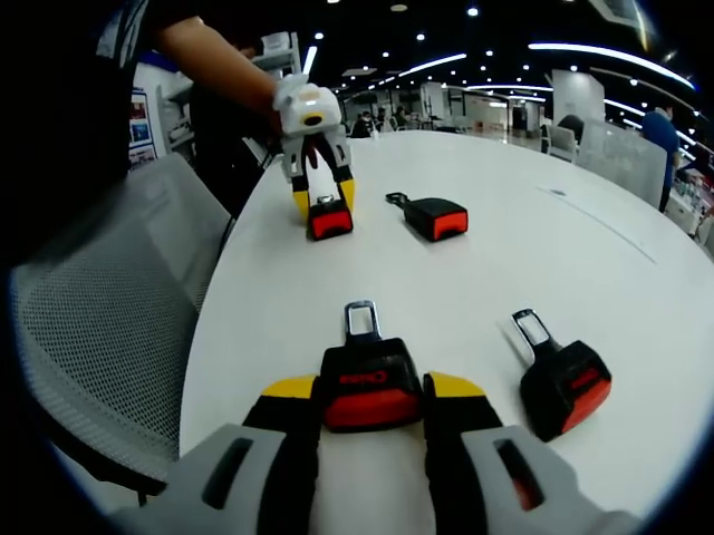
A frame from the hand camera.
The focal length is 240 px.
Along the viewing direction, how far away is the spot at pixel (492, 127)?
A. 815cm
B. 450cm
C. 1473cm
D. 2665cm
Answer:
B
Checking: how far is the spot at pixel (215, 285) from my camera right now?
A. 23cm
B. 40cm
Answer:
A
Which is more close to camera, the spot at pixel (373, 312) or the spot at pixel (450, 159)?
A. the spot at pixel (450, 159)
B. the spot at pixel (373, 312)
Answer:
B
